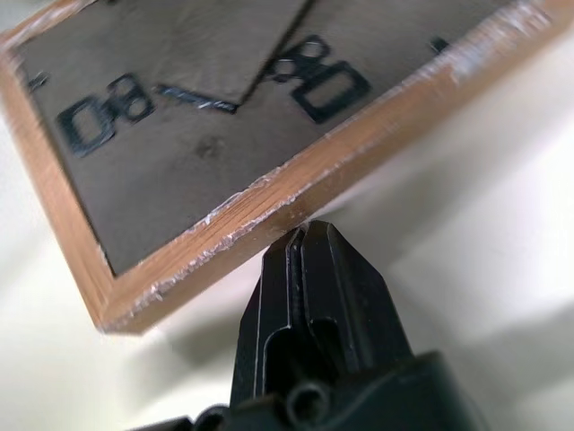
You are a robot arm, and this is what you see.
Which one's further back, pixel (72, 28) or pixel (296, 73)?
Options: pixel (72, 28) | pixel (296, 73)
pixel (72, 28)

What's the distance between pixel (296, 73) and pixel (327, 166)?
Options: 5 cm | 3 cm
3 cm

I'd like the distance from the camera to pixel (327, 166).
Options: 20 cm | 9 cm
9 cm

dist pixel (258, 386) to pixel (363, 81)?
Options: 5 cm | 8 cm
8 cm

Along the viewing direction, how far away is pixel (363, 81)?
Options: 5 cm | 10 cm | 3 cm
10 cm

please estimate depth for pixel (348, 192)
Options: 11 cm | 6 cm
11 cm

